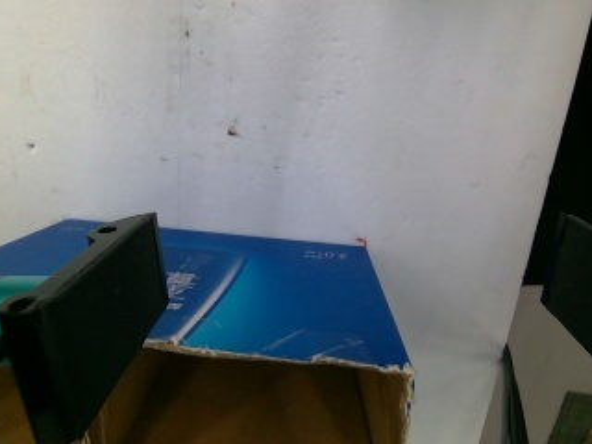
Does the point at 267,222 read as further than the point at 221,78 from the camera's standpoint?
Yes

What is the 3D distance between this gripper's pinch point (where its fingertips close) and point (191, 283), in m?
0.15

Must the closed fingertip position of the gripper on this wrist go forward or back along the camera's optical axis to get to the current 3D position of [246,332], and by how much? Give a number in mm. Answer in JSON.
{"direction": "forward", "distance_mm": 78}

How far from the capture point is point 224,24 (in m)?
0.29

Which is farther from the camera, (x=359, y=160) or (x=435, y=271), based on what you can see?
(x=435, y=271)

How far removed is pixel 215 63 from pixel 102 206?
14.5 centimetres

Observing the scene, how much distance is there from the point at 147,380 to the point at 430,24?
0.32m

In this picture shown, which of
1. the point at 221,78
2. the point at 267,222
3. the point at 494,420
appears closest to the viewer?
the point at 221,78

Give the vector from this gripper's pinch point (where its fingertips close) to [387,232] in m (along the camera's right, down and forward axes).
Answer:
(0.060, 0.001, 0.216)

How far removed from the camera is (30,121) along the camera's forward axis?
31.4cm

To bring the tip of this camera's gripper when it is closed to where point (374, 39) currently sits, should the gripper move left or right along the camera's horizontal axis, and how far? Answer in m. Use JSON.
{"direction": "right", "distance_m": 0.042}

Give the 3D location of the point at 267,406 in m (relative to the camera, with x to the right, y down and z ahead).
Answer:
(-0.020, 0.131, 0.286)

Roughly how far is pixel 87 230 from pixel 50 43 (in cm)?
13.8

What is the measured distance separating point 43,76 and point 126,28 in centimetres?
7.3

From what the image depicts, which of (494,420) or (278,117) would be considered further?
(494,420)

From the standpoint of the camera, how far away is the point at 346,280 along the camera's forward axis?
260 mm

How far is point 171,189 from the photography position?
32.5 centimetres

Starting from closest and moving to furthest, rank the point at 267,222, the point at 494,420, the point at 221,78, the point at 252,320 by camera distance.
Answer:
the point at 252,320 < the point at 221,78 < the point at 267,222 < the point at 494,420

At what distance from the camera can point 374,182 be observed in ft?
1.04

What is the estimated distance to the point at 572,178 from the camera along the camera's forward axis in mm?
399

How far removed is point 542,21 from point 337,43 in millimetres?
152

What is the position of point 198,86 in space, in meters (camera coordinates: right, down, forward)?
(-0.072, -0.101, 0.303)

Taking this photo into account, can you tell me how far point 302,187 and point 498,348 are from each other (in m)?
0.23

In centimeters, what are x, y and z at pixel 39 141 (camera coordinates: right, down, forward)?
(-19.6, -6.2, 31.8)

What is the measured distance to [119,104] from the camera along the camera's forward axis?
309mm

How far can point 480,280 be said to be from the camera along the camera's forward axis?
33.9 centimetres

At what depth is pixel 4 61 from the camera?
0.996ft
